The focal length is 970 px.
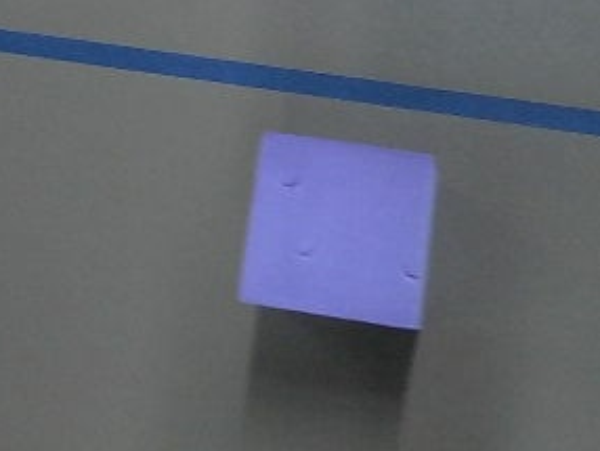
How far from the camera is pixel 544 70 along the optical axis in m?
0.39

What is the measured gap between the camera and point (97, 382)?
16.39 inches

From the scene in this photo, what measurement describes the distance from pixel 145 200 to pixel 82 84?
59mm

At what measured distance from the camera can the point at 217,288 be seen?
0.41 m

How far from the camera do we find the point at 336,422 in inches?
15.61

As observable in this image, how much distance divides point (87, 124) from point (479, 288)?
0.598ft

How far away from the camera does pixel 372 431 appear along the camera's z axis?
1.289 ft

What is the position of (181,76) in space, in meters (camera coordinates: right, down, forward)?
(-0.051, -0.064, 0.418)

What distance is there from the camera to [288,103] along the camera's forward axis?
1.343 ft

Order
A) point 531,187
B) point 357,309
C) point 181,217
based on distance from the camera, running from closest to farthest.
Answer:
point 357,309 < point 531,187 < point 181,217

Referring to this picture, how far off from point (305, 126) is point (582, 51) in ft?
0.39

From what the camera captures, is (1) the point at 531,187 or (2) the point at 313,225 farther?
(1) the point at 531,187

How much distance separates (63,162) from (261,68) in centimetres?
9.6

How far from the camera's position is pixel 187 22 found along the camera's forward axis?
0.42 meters

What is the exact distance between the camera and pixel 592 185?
14.93 inches

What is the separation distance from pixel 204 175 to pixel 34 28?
0.10m

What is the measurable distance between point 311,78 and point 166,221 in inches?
3.40

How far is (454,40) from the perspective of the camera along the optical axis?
0.40 m

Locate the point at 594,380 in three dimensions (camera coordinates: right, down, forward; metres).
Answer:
(0.114, 0.060, 0.374)

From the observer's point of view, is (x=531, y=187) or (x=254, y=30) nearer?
(x=531, y=187)

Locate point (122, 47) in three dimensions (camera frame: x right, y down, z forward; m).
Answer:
(-0.077, -0.078, 0.423)

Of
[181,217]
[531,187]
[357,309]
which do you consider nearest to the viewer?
[357,309]

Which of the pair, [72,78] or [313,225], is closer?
[313,225]
